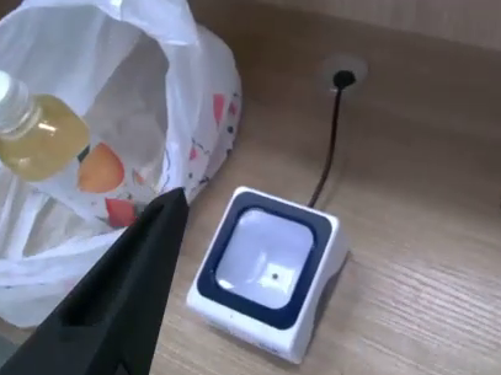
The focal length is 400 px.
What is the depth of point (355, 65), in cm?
45.2
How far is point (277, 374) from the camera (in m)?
0.31
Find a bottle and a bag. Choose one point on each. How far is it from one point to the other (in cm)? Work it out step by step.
Bottle: pixel (85, 186), depth ≈ 32.7 cm
Bag: pixel (179, 98), depth ≈ 35.4 cm
Difference in the image plane ≈ 10.4 cm
Depth difference = 35.4 − 32.7 = 2.7 cm
Straight-line distance = √(difference in the image plane² + depth difference²) = √(10.4² + 2.7²) = 10.7 cm
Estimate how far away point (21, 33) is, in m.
0.33
